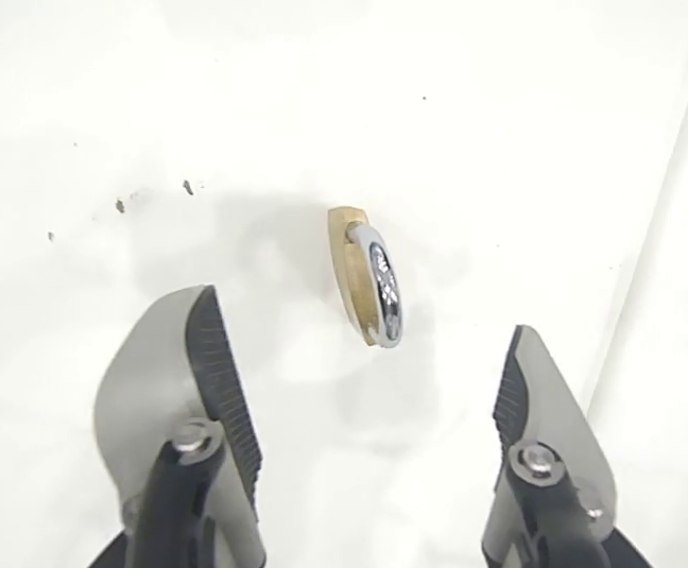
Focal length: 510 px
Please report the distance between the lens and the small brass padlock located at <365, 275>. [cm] About 14.8cm
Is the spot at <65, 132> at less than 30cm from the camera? Yep
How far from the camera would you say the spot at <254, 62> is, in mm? About 185mm
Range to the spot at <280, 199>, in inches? About 7.6in
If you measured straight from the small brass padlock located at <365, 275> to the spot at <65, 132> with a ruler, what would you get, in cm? About 11.6cm
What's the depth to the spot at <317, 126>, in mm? About 191mm
